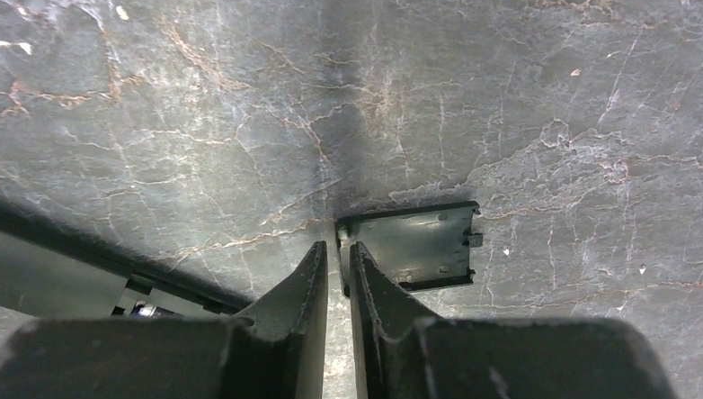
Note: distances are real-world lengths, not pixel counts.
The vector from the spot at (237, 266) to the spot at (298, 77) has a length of 3.2 in.
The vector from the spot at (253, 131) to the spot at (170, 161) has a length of 1.2 in.
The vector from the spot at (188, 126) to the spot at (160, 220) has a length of 1.6 in.
